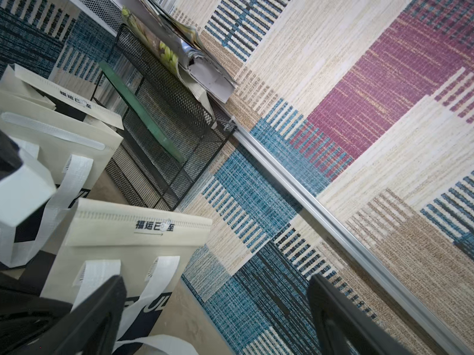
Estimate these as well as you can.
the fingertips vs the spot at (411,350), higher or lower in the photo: higher
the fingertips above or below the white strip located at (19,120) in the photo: below
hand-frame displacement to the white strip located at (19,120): 19.3 centimeters left, 4.6 centimeters up, 13.1 centimeters forward
